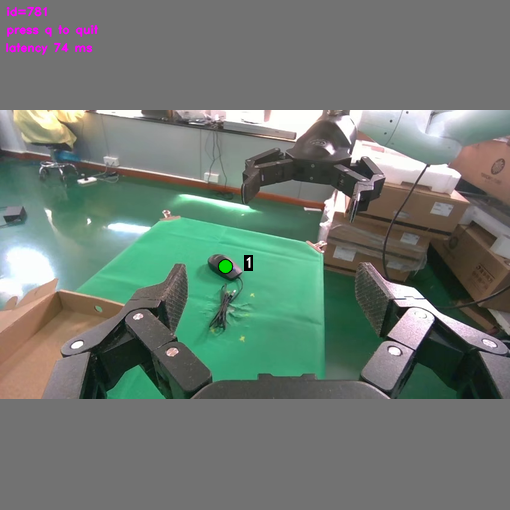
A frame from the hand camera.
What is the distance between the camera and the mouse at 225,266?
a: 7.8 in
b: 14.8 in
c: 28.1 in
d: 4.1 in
c: 28.1 in
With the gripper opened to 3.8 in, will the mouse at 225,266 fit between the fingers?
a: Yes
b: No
a: Yes
